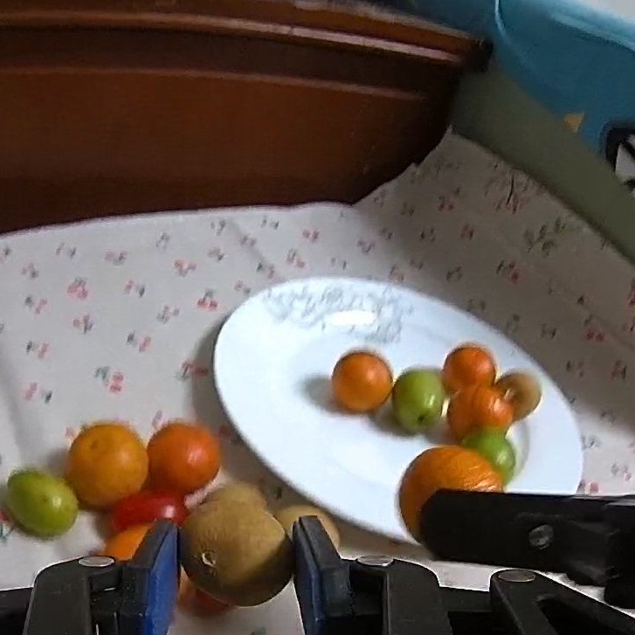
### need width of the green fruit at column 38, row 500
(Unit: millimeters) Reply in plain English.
The width across the green fruit at column 38, row 500 works out to 31 millimeters.

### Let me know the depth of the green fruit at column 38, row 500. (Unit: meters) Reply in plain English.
The camera sees the green fruit at column 38, row 500 at a depth of 0.240 meters.

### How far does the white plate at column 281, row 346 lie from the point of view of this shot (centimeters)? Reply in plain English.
Seen from the camera, the white plate at column 281, row 346 lies at a depth of 36.0 centimeters.

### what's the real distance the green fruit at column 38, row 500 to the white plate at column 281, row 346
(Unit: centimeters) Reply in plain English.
The green fruit at column 38, row 500 and the white plate at column 281, row 346 are 16.9 centimeters apart.

